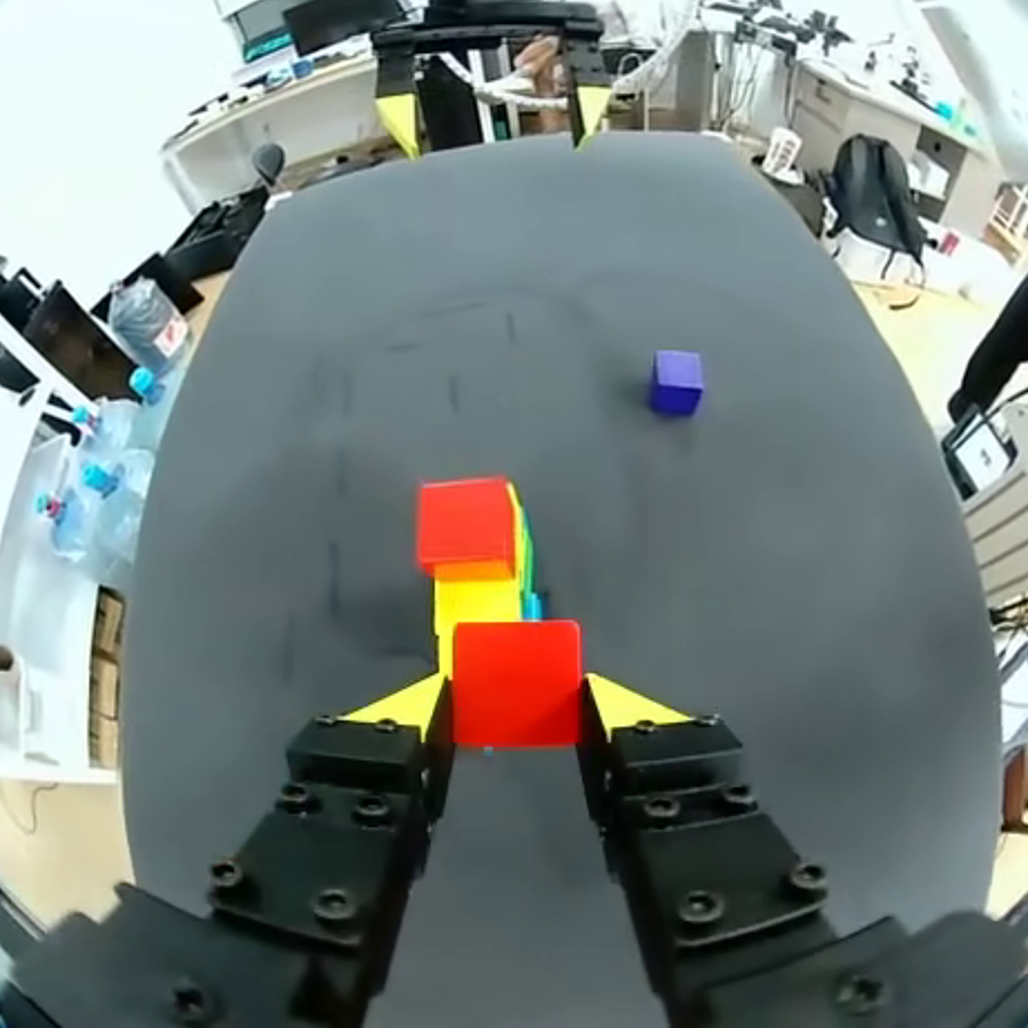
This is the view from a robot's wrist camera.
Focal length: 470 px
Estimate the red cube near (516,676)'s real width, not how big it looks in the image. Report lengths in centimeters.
3.0 cm.
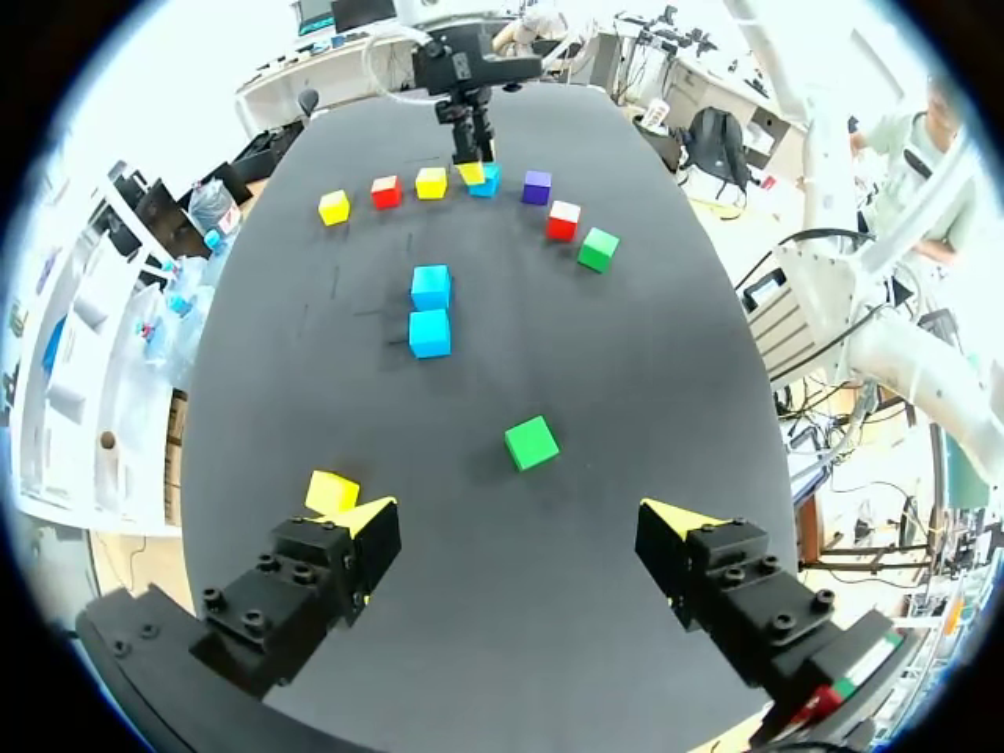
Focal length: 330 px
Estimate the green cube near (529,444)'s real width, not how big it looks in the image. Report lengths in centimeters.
3.5 cm.
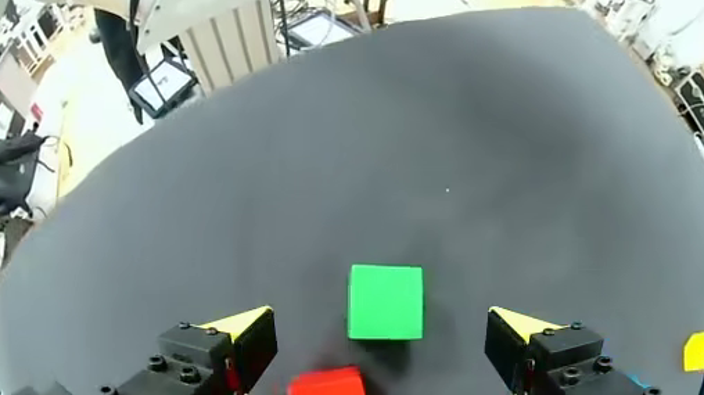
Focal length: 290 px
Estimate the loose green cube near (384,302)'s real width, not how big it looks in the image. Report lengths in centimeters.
3.0 cm.
